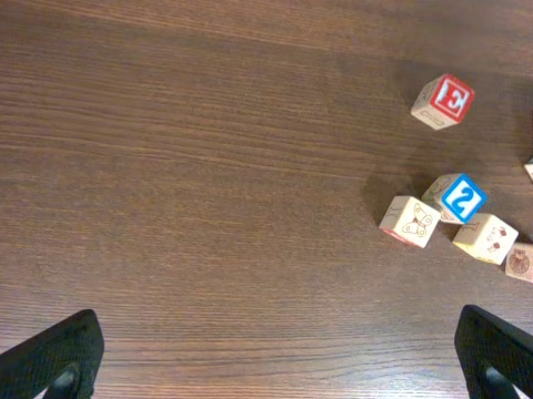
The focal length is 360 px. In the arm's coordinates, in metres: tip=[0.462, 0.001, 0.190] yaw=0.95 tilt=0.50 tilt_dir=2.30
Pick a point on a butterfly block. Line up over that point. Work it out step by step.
Butterfly block: at (410, 221)
Going straight down, the gripper lands at: (251, 248)
Offset right in the image ≈ 0.121 m
Offset up in the image ≈ 0.024 m
Image right, in the arm's axes = (cos(yaw), sin(yaw)) = (cos(0.95), sin(0.95)) = (0.582, 0.813)
Image up, in the arm's axes = (-sin(yaw), cos(yaw)) = (-0.813, 0.582)
Move = offset right × image right + offset up × image up = 0.121 × (0.582, 0.813) + 0.024 × (-0.813, 0.582) = (0.051, 0.112) m
Target = tip + move = (0.462, 0.001) + (0.051, 0.112) = (0.513, 0.113) m
Distance to move = √(0.051² + 0.112²) = 0.123 m
Lined up before moving (within 0.02 m)? 0.123 ≥ 0.02, so no
